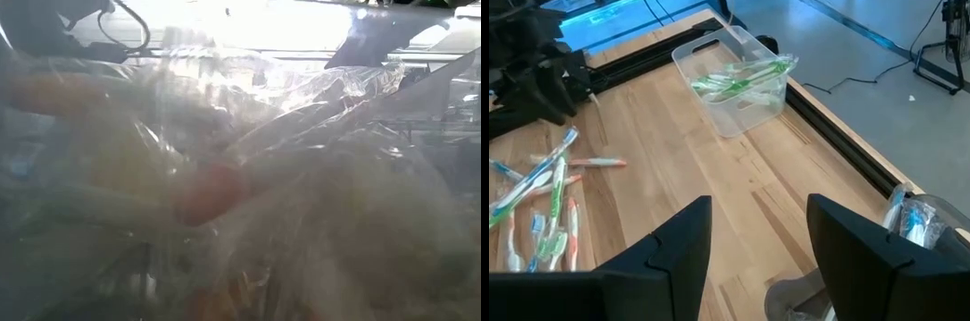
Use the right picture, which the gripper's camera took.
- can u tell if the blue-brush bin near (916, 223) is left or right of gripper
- Measured against the claw, the blue-brush bin near (916, 223) lies right.
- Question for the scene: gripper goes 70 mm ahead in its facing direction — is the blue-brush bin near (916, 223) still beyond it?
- Yes.
